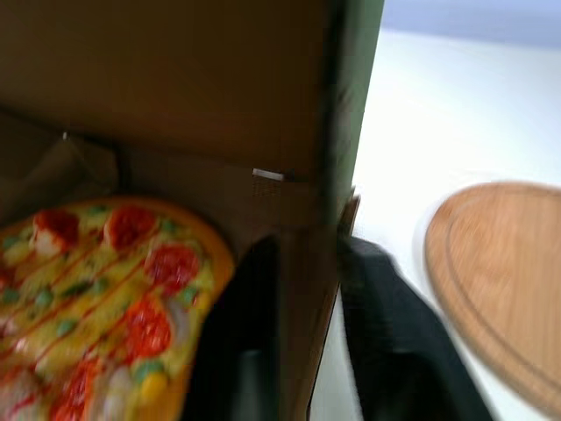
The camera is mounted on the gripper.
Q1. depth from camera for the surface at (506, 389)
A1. I'd say 6.7 inches.

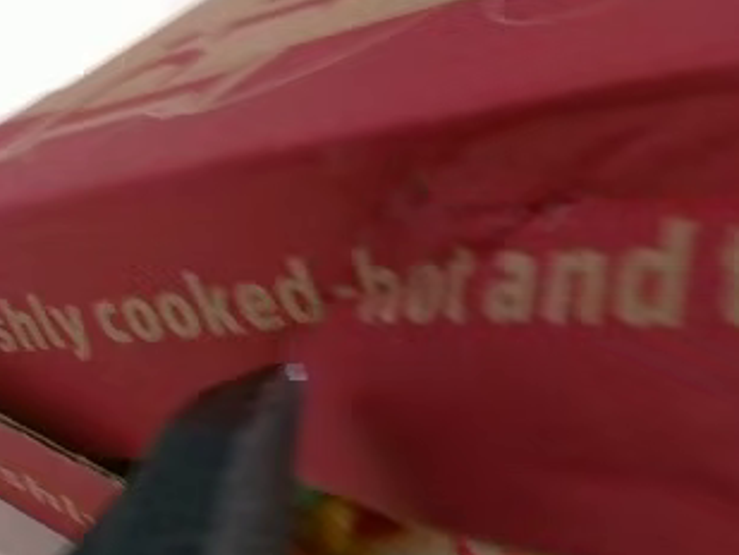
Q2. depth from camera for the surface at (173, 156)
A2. I'd say 4.5 inches.

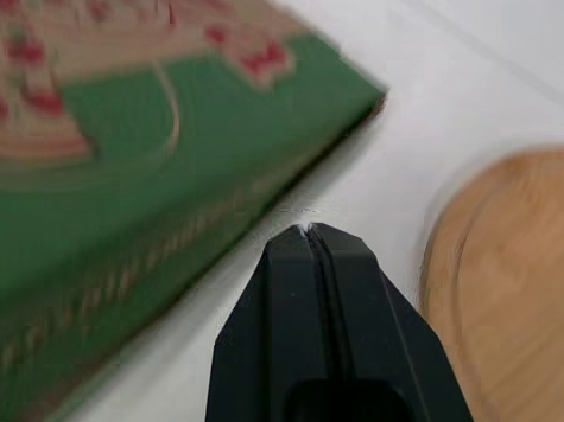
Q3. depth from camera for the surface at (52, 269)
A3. I'd say 3.4 inches.

